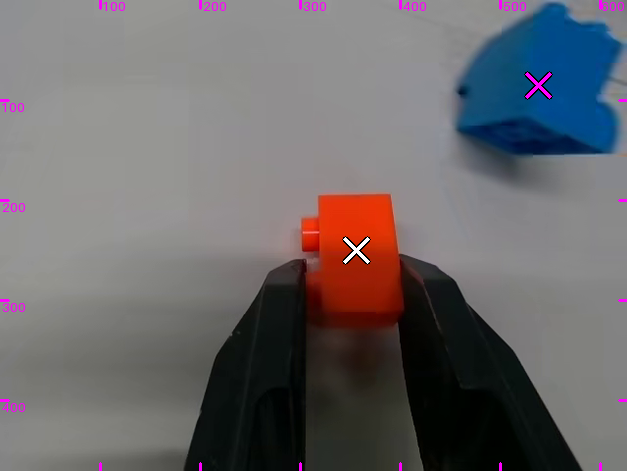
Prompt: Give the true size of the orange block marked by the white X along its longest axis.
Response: 32 millimetres.

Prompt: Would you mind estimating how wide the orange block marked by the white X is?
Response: 18 millimetres.

